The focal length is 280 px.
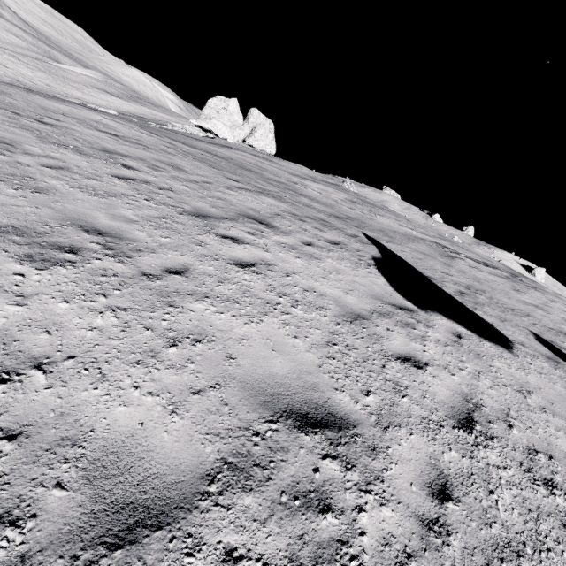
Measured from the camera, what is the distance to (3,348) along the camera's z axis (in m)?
2.39

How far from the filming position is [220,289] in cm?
429

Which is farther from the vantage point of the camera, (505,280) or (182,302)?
(505,280)

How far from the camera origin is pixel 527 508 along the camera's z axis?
9.65ft

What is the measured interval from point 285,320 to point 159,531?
109 inches

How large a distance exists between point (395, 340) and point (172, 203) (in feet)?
18.3

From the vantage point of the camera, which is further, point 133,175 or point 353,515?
point 133,175

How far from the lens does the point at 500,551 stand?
246cm

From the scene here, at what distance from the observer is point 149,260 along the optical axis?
425 centimetres

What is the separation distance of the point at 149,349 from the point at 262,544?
1.92 m

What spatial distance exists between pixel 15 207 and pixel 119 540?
4687mm

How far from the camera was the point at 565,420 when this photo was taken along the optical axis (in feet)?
15.6

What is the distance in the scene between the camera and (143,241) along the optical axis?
15.2 ft

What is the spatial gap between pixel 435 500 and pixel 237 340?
2525 millimetres

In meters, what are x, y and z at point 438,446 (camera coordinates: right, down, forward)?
(1.77, 1.86, 3.23)

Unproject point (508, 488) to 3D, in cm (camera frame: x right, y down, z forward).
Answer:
(245, 224, 308)

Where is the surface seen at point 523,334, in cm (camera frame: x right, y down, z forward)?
(671, 145, 791)

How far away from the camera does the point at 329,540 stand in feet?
6.80

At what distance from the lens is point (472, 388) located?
454 centimetres

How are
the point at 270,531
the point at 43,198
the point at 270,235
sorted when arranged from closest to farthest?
the point at 270,531 → the point at 43,198 → the point at 270,235

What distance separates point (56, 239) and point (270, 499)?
414 centimetres

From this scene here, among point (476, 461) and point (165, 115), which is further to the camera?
point (165, 115)

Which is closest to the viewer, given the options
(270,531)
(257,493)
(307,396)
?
(270,531)
